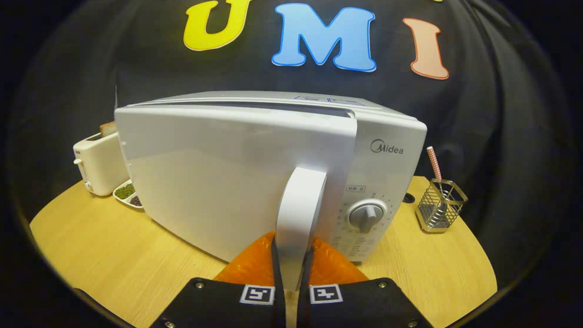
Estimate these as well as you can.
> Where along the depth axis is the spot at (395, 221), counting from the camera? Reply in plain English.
From the viewpoint of this photo, the spot at (395, 221) is 35.2 centimeters away.
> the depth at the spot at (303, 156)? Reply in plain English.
The estimated depth of the spot at (303, 156) from the camera is 11.8 centimeters.
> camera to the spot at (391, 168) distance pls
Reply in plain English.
The z-distance from the camera to the spot at (391, 168) is 15.9 centimeters.
